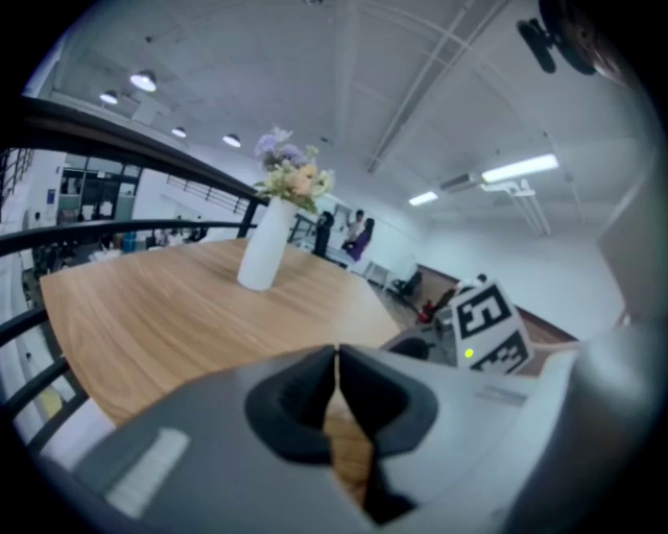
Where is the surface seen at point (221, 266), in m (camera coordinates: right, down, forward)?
(-0.313, 0.000, 0.384)

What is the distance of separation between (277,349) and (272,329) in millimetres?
50

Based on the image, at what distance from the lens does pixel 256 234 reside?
1.136 ft

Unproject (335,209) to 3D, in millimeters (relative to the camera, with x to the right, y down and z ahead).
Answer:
(51, -1854, 4880)

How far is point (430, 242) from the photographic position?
191.57 inches

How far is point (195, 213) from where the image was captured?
12.744 feet

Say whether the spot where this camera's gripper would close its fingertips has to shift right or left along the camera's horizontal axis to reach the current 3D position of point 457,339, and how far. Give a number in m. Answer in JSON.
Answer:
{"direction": "right", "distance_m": 0.113}

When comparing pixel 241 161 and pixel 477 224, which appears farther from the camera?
pixel 241 161

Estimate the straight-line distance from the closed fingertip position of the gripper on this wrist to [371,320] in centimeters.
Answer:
45.4

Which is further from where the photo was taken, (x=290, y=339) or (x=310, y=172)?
(x=310, y=172)

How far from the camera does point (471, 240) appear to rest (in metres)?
3.240

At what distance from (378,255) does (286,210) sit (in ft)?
16.791

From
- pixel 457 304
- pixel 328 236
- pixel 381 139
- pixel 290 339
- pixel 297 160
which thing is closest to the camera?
pixel 457 304

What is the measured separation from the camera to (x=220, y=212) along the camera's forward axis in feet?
13.176

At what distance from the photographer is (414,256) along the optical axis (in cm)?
521.2

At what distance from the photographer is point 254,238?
347 mm

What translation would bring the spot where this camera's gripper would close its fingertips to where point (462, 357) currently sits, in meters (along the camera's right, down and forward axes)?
(0.108, 0.029, -0.005)

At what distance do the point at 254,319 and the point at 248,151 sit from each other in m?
5.683

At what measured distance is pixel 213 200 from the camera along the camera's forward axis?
392.3 cm

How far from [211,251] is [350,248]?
2.394 m

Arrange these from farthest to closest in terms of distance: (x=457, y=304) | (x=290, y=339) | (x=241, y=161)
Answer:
1. (x=241, y=161)
2. (x=290, y=339)
3. (x=457, y=304)

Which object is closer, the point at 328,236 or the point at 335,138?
the point at 328,236

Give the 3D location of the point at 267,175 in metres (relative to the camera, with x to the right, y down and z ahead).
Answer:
(-0.151, -0.207, 0.313)

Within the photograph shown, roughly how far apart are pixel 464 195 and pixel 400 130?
2143mm

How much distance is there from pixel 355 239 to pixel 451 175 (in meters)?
2.824

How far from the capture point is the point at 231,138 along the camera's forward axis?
119.00 inches

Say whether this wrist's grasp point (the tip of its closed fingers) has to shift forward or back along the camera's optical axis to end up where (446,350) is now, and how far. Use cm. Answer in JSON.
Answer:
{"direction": "forward", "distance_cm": 2.2}
